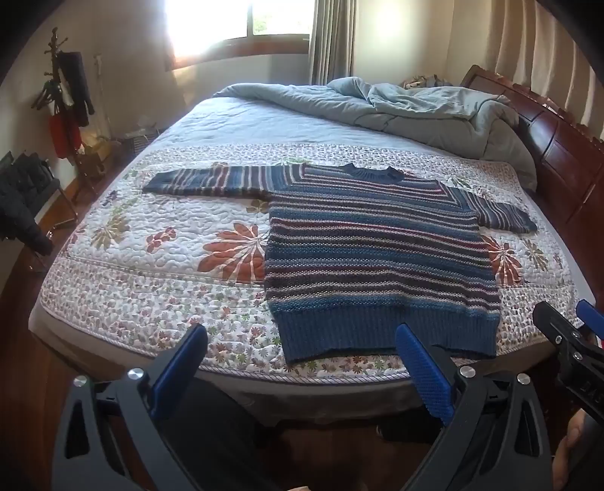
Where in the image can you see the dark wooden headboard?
(559, 151)

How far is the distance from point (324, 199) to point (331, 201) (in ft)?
0.053

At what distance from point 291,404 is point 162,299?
0.286 meters

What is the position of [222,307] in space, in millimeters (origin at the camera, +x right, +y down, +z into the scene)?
(-131, 84, 363)

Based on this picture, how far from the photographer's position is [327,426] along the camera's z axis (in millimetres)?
595

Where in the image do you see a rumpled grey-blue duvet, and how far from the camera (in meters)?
(415, 110), 0.814 meters

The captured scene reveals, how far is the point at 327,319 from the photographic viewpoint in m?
0.348

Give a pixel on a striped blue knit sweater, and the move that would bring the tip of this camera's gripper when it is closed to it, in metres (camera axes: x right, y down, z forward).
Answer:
(378, 257), offset (0.145, -0.034, 0.291)

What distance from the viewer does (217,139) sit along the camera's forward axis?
0.848 metres

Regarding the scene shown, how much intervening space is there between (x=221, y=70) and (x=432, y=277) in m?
2.255

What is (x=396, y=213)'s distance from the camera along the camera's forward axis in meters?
0.499

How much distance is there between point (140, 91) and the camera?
56.63 inches

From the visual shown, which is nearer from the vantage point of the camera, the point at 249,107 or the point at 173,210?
the point at 173,210

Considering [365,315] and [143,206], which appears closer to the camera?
[365,315]

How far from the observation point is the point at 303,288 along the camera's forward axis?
0.382 m

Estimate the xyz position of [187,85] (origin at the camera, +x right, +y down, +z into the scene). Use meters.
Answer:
(-1.071, -1.609, 1.545)

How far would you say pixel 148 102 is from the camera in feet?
5.105

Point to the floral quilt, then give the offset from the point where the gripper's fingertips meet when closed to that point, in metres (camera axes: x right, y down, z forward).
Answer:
[151,257], offset (-0.310, -0.033, 0.277)

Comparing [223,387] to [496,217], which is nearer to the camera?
[223,387]

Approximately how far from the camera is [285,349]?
0.317 meters

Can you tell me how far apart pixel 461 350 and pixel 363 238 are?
284mm
